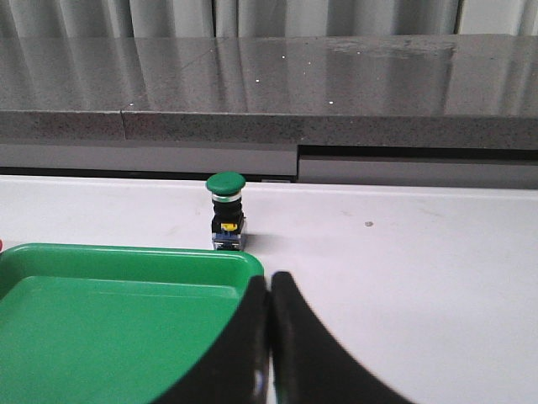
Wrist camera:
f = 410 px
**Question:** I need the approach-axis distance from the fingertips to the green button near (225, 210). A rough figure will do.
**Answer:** about 0.27 m

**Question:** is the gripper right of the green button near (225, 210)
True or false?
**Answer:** true

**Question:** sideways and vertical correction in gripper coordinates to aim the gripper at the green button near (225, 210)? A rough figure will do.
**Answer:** 0.04 m left and 0.09 m down

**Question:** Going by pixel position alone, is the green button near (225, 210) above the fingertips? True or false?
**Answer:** true

